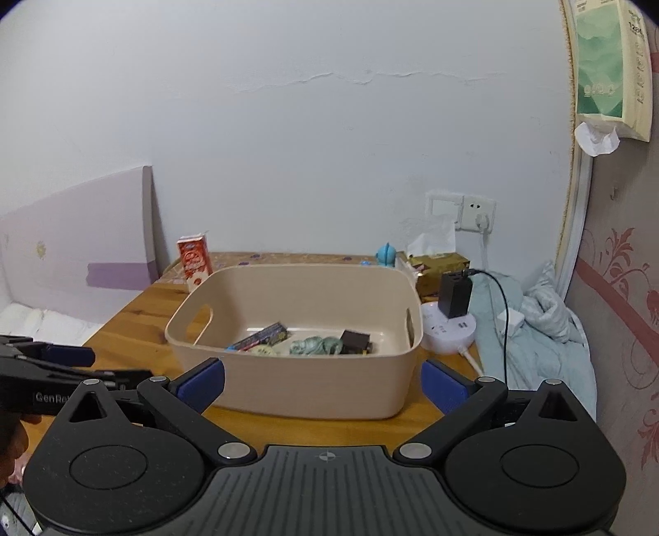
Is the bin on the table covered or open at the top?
Open at the top
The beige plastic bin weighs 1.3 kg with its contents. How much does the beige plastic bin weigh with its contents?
1.3 kg
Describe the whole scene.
A beige plastic bin holding a few small items sits on a wooden table against a pale wall. Around it are a red and white carton, a white power strip with a black adapter plugged in, and some light blue fabric. Black gripper parts with blue pads fill the bottom of the view, and a tissue pack hangs at the upper right.
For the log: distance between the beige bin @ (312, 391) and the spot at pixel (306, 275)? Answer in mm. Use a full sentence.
The distance of the beige bin @ (312, 391) from the spot at pixel (306, 275) is about 204 mm.
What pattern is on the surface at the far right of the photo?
It has a reddish floral pattern with curling stems and leaves, crossed by a diagonal band.
